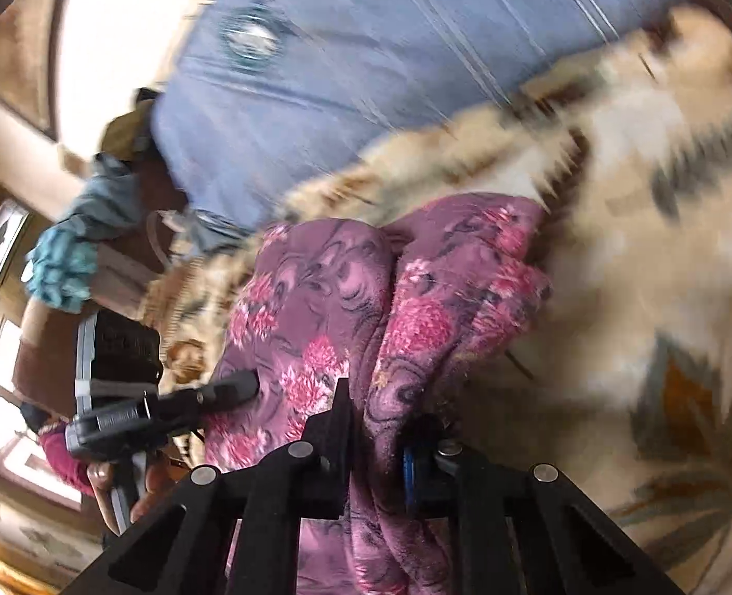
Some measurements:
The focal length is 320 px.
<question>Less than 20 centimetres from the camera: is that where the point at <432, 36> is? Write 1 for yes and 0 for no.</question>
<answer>0</answer>
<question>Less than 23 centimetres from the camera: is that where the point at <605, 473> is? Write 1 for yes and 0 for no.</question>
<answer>1</answer>
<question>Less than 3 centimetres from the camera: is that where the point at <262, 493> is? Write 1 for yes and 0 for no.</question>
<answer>0</answer>
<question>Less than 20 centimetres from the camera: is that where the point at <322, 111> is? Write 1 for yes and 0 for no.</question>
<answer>0</answer>
